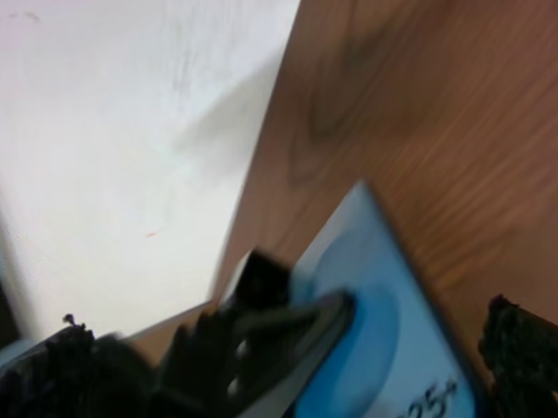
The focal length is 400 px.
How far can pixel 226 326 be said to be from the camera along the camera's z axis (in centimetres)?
20.7

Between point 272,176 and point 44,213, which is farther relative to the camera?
point 272,176

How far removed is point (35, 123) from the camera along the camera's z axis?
399mm

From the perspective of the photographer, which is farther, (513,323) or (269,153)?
(269,153)

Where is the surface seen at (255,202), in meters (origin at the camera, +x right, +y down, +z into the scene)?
(-0.039, -0.011, 0.677)

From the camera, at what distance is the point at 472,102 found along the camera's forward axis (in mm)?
352

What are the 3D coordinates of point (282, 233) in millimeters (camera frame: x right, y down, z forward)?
(6, 40, 638)

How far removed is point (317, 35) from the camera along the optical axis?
0.471 m

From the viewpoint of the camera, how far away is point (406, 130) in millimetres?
411

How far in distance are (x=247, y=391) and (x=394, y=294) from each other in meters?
0.076

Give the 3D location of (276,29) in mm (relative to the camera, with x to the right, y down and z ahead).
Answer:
(-3, -222, 486)

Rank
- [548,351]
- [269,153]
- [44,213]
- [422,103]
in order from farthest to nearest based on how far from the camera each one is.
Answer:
[269,153], [44,213], [422,103], [548,351]

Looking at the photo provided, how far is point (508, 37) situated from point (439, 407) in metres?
0.324

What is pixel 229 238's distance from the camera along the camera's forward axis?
0.791 meters

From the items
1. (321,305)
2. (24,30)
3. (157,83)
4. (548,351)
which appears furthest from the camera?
(157,83)

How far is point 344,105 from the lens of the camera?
46.7cm

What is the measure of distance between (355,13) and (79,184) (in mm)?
384

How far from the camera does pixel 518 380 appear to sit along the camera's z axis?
8.1 centimetres

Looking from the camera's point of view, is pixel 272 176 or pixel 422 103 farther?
pixel 272 176

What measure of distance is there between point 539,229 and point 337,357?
10.76 inches

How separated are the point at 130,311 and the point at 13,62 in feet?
1.912

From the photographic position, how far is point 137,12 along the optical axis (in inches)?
14.73

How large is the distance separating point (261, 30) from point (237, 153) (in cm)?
20.3
